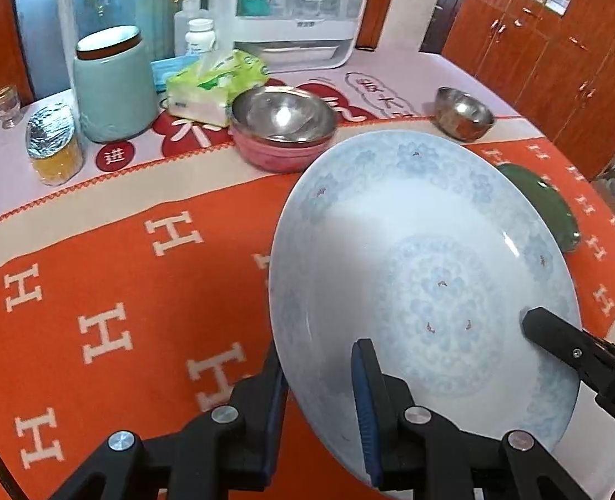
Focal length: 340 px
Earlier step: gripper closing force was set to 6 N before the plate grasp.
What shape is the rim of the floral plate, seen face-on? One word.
Round
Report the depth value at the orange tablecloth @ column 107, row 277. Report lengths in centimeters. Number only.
27.5
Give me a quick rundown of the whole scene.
A black gripper is at a white plate with a pale blue floral pattern, tilted up over a table with an orange and beige cloth. Behind it are metal bowls, a teal canister, a foil-topped jar and a green-and-white tissue pack. Reddish-brown cabinets are at the upper right.
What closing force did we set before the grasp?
6 N
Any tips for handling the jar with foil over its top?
Grip the glass sides gently, keep upright
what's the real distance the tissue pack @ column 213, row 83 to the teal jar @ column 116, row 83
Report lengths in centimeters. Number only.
12.7
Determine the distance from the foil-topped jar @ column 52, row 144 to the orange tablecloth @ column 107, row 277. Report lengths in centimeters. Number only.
19.5
